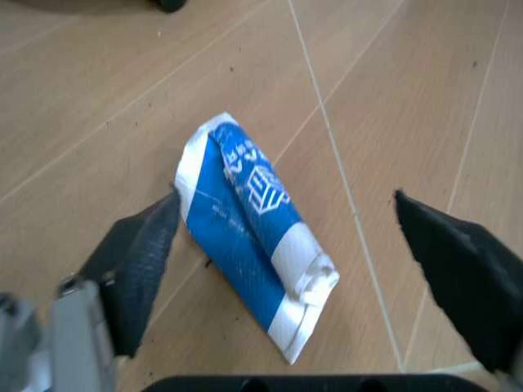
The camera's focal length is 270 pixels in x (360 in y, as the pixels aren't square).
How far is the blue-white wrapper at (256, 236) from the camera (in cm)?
17.4
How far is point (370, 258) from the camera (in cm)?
21.5
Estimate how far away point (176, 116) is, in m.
0.26
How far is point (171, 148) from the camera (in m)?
0.24
